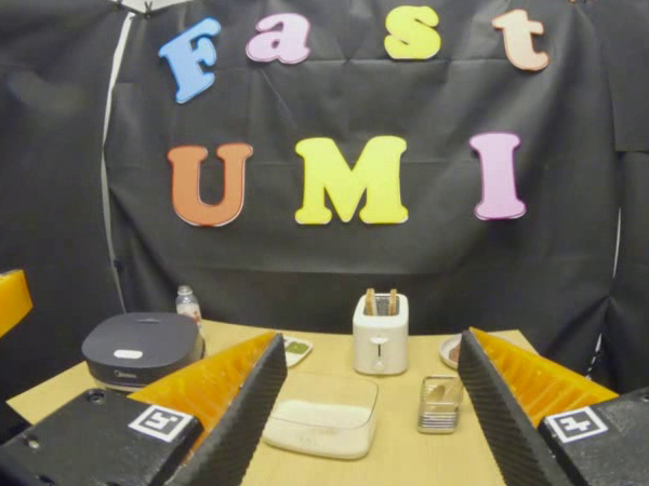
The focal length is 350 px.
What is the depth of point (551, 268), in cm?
107.1
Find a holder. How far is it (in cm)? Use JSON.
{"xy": [381, 335], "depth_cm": 71.7}
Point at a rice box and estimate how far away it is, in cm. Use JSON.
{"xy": [325, 428], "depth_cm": 44.2}
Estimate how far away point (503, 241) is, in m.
1.082
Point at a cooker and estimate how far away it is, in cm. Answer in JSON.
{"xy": [141, 348], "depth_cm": 44.6}
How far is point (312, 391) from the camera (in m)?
0.623
